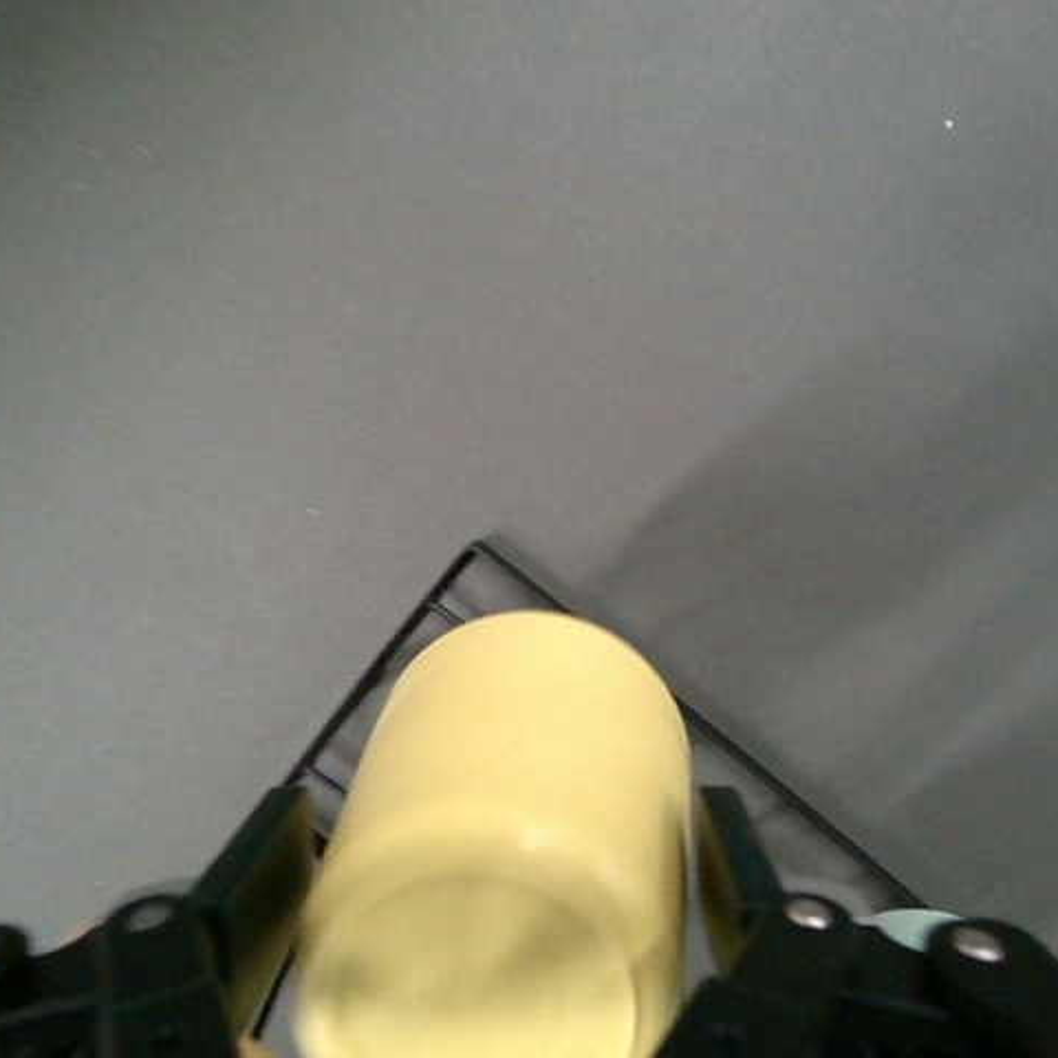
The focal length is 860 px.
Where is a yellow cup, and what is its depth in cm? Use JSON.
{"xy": [494, 913], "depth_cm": 12.0}
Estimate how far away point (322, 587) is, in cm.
31.2
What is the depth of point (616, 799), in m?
0.14
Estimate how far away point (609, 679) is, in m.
0.17
